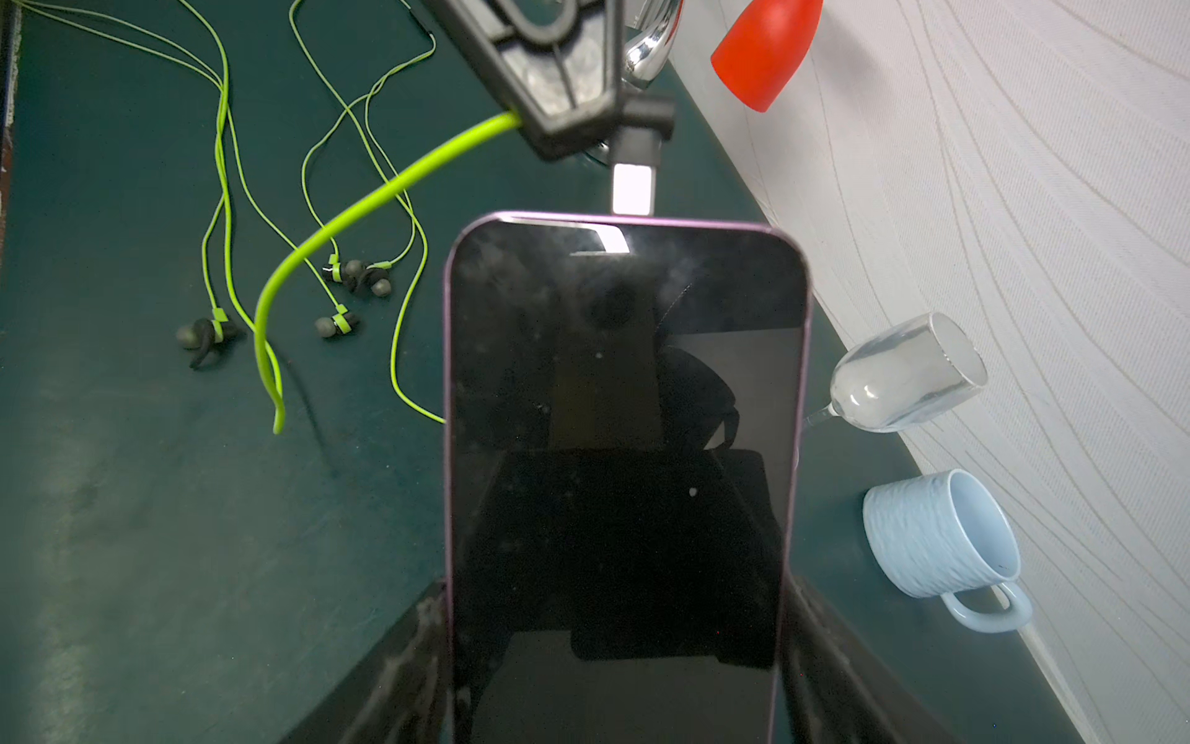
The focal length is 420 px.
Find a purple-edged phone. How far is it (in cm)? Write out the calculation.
Location: (630, 332)
Edge pixels: (447, 478), (793, 478)
Apparent size = 793 - 447 = 346 px
Physical size: about 6.6 cm
Depth = focal length * physical size / apparent size = 420 * 6.6 / 346 = 8.0 cm
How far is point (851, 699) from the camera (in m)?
0.061
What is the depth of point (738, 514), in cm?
8.1
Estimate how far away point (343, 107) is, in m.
0.380
